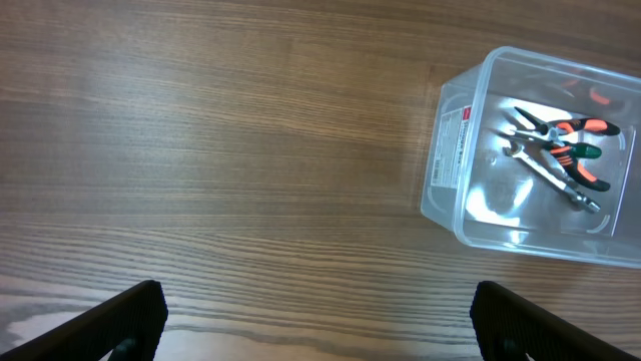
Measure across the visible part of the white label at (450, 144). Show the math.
Physical size ≈ 8.2 cm
Opposite edges: (443, 186), (456, 109)
Apparent size = sqrt((456 - 443)^2 + (186 - 109)^2) = 78 px
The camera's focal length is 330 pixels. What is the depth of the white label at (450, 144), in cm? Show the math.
Distance = focal length * physical size / apparent size = 330 * 8.2 / 78 = 34.7 cm
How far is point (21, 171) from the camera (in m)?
0.323
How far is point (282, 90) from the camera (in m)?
0.357
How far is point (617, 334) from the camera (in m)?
0.459
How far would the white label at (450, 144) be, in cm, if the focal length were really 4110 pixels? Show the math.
Distance = focal length * physical size / apparent size = 4110 * 8.2 / 78 = 432.1 cm
